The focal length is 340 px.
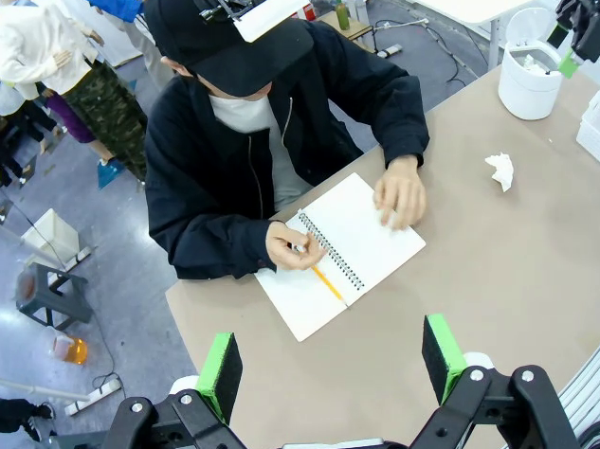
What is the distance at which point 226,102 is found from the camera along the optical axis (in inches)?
23.98

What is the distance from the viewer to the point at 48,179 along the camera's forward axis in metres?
2.607

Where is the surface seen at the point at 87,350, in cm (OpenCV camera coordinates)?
(-125.9, 74.7, 166.7)

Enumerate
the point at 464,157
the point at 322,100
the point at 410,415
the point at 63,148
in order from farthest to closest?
the point at 63,148
the point at 322,100
the point at 464,157
the point at 410,415

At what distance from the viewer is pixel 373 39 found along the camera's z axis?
1.971 meters

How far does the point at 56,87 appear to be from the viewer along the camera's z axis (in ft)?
4.110

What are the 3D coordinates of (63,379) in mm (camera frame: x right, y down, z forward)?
(-1469, 960, 1620)

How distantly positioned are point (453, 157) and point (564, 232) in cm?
27.0

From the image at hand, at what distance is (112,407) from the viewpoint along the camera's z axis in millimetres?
1451

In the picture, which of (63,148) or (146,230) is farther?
(63,148)

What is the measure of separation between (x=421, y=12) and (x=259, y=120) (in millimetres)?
2486

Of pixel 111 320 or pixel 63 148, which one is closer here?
pixel 111 320

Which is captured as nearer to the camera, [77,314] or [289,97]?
[289,97]

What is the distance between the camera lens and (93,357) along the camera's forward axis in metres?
1.638

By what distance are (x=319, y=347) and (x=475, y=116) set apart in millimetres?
582

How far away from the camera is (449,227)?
22.64 inches

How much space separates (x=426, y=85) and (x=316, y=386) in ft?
6.378

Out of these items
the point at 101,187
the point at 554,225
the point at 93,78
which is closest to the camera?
the point at 554,225

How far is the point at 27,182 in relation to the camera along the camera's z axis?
2.759 meters

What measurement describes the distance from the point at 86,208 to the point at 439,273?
247.7cm

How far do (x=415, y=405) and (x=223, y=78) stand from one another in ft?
1.815

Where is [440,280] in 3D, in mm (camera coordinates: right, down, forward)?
(235, 94, 539)

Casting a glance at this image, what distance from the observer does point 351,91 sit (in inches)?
26.73
